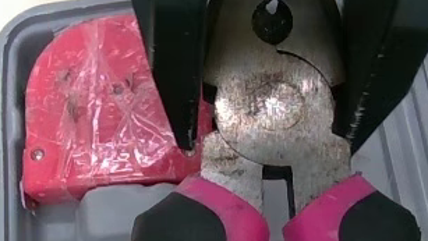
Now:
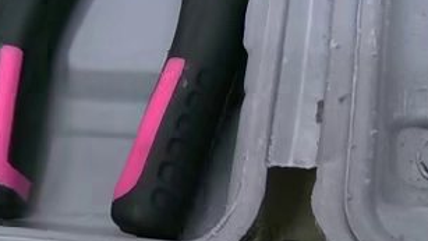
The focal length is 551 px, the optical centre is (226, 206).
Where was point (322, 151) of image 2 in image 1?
out of view
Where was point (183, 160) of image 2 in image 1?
out of view
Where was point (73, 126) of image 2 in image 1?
out of view
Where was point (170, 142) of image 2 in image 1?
out of view
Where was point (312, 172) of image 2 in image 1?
out of view
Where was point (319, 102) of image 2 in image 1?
out of view
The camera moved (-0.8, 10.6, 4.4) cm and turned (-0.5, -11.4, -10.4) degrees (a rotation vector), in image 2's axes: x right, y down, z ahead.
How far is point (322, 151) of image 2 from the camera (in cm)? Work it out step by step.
Match in image 1: out of view, so can't triangulate
Depth ≈ 8.3 cm
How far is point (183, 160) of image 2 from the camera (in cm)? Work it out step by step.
Match in image 1: out of view, so can't triangulate
Depth ≈ 9.4 cm
